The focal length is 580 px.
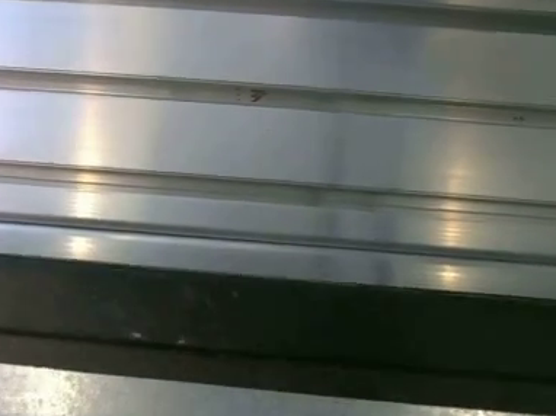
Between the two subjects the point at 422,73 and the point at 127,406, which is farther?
the point at 422,73

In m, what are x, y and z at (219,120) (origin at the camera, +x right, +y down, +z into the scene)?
(-0.025, -0.037, 0.247)

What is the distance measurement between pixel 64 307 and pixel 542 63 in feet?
0.819

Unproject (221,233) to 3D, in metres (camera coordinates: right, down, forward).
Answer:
(-0.024, 0.011, 0.243)

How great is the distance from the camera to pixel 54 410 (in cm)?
6.0

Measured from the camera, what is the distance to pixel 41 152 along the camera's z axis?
23.8 cm

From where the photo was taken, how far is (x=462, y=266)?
24.8 cm

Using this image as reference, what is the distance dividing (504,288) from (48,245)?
0.189 metres

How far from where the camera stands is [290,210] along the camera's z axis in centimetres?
24.6

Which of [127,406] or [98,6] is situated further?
[98,6]

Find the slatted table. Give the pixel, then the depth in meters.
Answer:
[188,122], 0.245 meters

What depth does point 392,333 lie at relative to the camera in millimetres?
63

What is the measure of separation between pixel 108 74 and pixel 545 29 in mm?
187

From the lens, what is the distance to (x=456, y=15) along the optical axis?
258mm

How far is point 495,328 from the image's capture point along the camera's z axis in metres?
0.064

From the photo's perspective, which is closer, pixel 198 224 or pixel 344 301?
pixel 344 301

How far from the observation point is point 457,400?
2.51 inches
